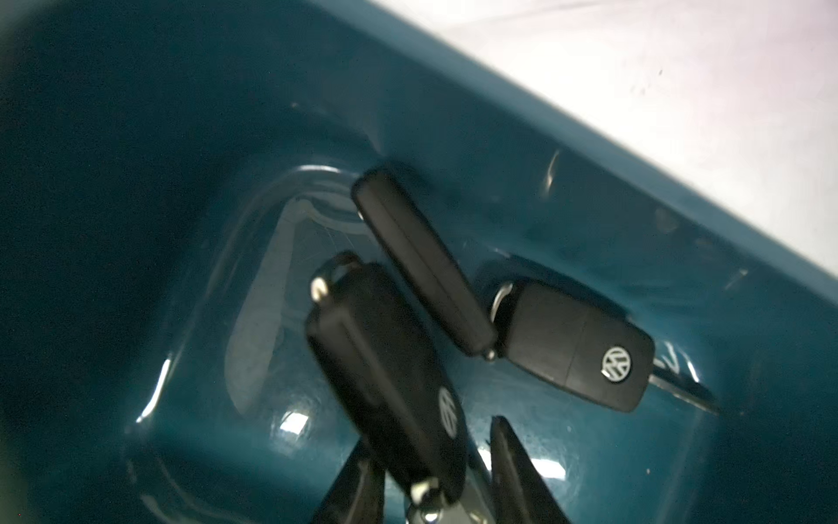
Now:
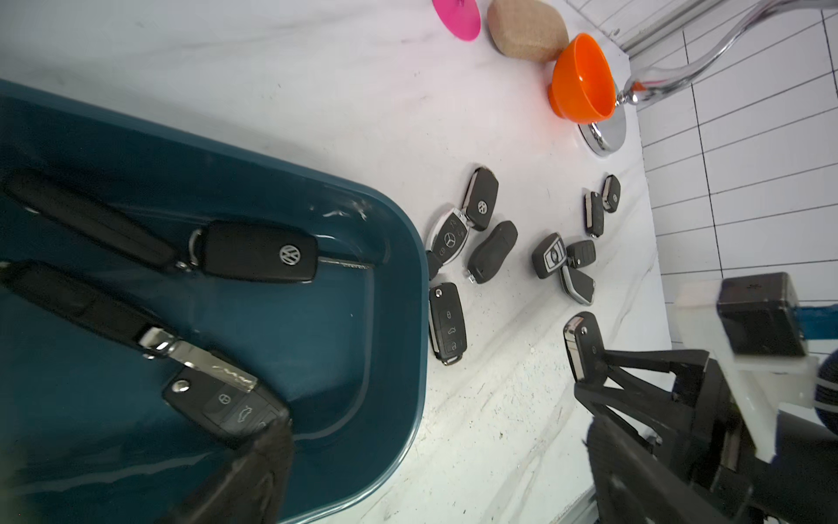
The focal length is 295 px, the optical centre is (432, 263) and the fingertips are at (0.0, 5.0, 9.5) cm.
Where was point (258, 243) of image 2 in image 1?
[580, 333]
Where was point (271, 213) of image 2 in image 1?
[602, 280]
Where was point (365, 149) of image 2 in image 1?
[760, 193]
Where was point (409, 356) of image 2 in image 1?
out of view
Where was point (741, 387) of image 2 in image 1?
out of view
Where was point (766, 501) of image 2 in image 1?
out of view
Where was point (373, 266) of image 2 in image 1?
[715, 412]
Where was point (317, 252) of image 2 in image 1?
[651, 367]
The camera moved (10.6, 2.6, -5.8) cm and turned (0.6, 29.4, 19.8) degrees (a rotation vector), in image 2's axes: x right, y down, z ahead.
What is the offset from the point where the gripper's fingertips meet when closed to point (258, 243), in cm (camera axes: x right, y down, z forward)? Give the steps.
In image 1: (580, 333)
Lens distortion: small
Corrected for the turn = (580, 333) rotated by (-0.6, -29.4, -19.8) degrees = (434, 304)
Parallax in x = 434 - 258 = 176 px
Pixels from centre = 434 - 432 = 2 px
Depth = (focal length × move right - pixels from centre × move ahead) / parallax = (295 × 10.6 - 2 × (-5.8)) / 176 = (3127 - (-11.6)) / 176 = 3138.6 / 176 = 17.8 cm
Right of the camera = (x - centre x) × depth / focal length = (258 - 432) × 17.8 / 295 = -10.5 cm
Down from the camera = (y - centre y) × depth / focal length = (243 - 263) × 17.8 / 295 = -1.2 cm
From the fingertips = (right, down, depth) - fingertips = (-10.5, -1.2, 17.8) - (0.0, 5.0, 9.5) = (-10.5, -6.2, 8.3) cm
Between the fingers? no
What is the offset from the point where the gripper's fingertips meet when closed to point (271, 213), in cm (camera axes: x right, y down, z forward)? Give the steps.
In image 1: (602, 280)
Lens distortion: small
Corrected for the turn = (602, 280) rotated by (-0.6, -29.4, -19.8) degrees = (434, 254)
Parallax in x = 434 - 271 = 163 px
Pixels from centre = 434 - 432 = 2 px
Depth = (focal length × move right - pixels from centre × move ahead) / parallax = (295 × 10.6 - 2 × (-5.8)) / 163 = (3127 - (-11.6)) / 163 = 3138.6 / 163 = 19.3 cm
Right of the camera ≈ -10.7 cm
Down from the camera ≈ -3.1 cm
From the fingertips = (right, down, depth) - fingertips = (-10.7, -3.1, 19.3) - (0.0, 5.0, 9.5) = (-10.7, -8.1, 9.8) cm
Between the fingers? no
